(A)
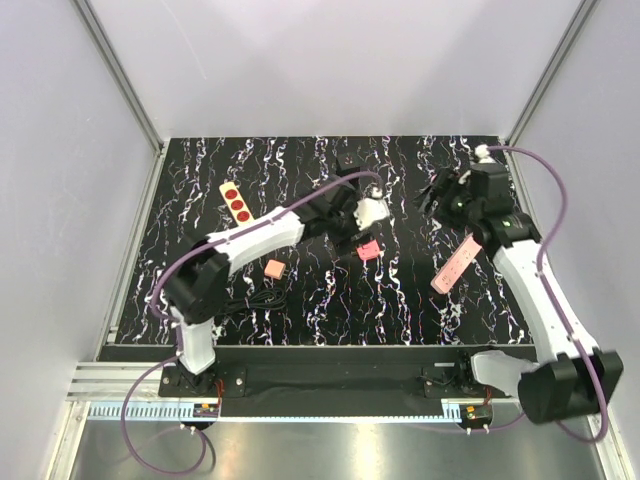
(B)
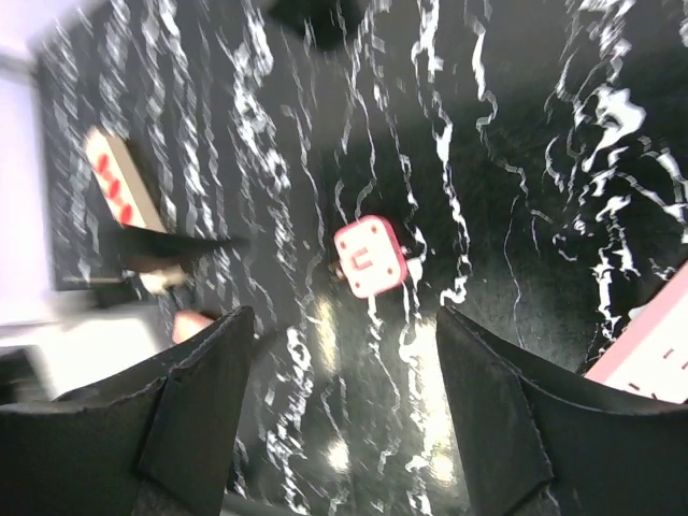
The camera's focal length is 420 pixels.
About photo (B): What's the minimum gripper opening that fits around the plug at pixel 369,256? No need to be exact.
2 inches.
